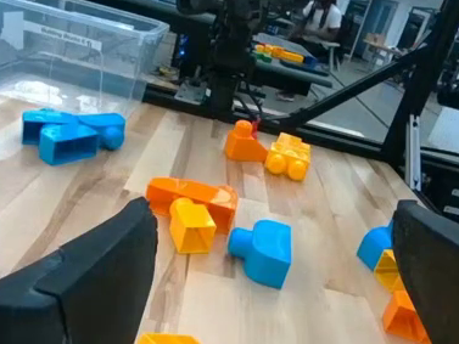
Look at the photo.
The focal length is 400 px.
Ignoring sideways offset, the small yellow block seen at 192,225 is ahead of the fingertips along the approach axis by 21.8 cm.
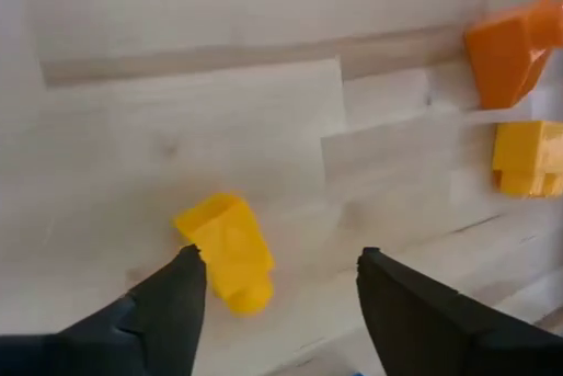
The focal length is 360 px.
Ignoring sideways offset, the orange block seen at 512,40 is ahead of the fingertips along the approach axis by 15.4 cm.
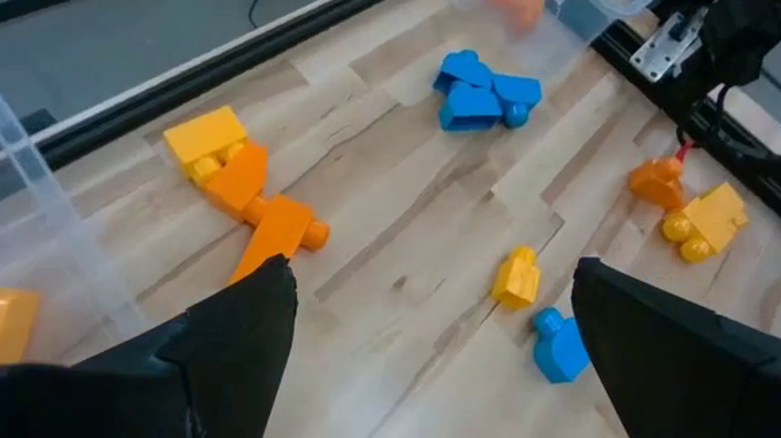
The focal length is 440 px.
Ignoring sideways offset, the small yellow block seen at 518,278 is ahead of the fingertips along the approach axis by 27.1 cm.
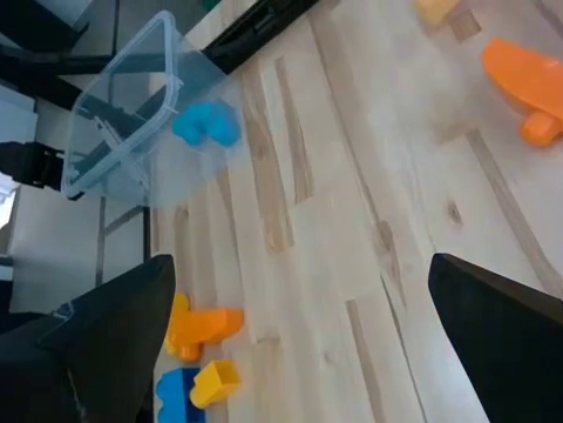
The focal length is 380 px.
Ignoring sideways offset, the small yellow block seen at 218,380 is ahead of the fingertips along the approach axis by 23.1 cm.
